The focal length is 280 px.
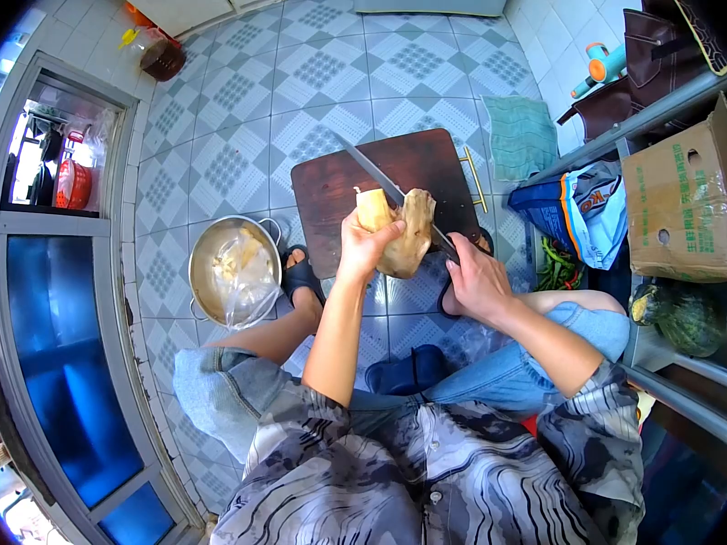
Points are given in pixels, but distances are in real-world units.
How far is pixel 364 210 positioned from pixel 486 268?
184mm

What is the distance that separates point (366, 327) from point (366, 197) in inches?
17.67

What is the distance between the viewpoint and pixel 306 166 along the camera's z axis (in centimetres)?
56.4

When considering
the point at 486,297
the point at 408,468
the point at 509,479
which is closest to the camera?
the point at 509,479

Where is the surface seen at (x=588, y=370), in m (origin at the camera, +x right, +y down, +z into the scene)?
(0.275, 0.117, 0.243)

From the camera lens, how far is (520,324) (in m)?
0.33

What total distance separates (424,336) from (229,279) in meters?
0.54

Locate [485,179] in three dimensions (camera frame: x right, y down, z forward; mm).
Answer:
(332, -255, 684)

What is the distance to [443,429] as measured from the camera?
11.84 inches

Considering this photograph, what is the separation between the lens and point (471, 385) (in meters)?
0.43

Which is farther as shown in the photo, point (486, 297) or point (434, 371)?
point (434, 371)

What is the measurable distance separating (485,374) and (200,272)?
2.508 ft

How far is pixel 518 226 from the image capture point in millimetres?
684

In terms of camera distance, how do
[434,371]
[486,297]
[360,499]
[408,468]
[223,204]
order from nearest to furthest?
[360,499], [408,468], [486,297], [434,371], [223,204]

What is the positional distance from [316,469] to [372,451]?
0.287 feet

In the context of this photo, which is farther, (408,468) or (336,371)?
(336,371)

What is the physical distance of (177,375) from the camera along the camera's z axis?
1.005ft

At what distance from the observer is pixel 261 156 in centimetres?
73.7

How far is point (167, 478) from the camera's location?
0.73m

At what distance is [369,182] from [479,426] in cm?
47.4

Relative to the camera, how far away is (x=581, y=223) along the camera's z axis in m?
0.40

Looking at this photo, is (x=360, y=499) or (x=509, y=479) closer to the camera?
(x=509, y=479)

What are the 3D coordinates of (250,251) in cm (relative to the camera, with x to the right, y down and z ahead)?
(-30.5, -5.8, 71.7)
